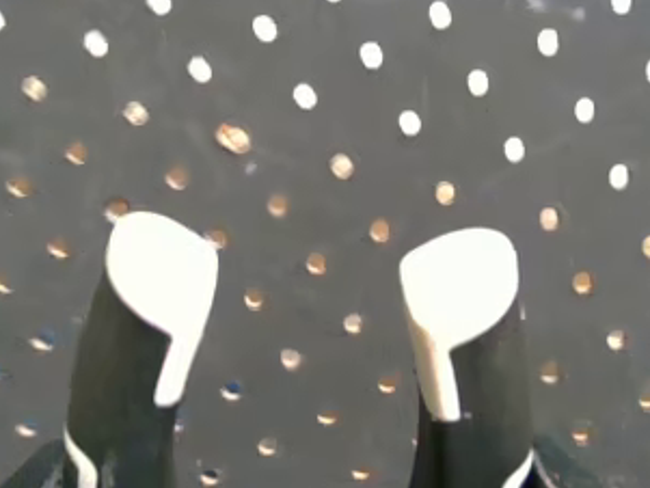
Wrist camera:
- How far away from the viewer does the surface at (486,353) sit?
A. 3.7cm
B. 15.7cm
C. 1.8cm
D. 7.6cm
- D. 7.6cm
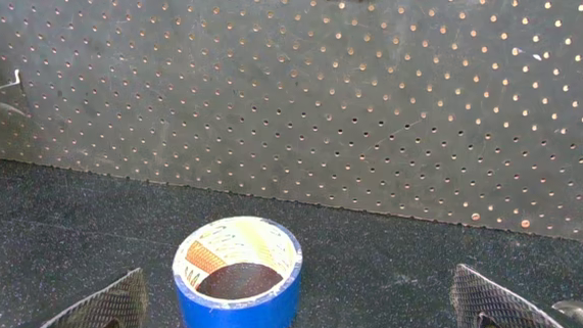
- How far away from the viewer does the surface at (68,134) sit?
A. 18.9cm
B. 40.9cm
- B. 40.9cm
